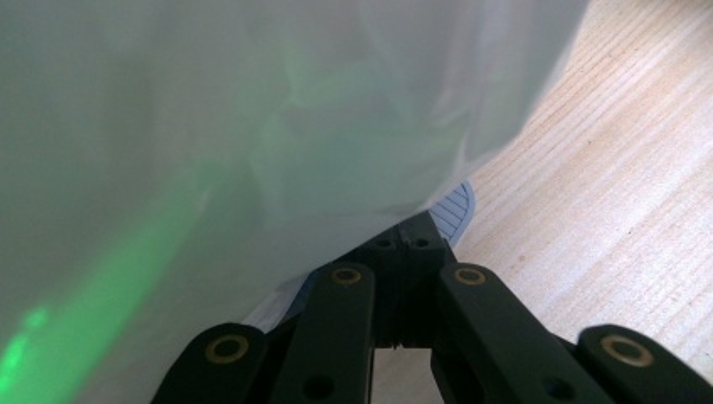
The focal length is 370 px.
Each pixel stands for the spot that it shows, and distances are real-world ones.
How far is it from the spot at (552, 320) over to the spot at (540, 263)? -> 1.7 centimeters
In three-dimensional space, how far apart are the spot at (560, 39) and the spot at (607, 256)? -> 7.3 centimeters
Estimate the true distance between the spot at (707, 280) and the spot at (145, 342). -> 15.7 centimeters
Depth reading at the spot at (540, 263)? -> 11.1 centimeters
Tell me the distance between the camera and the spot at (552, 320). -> 10.5 centimeters
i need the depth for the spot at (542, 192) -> 11.8 centimeters
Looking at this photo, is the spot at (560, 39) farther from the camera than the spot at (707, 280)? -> yes
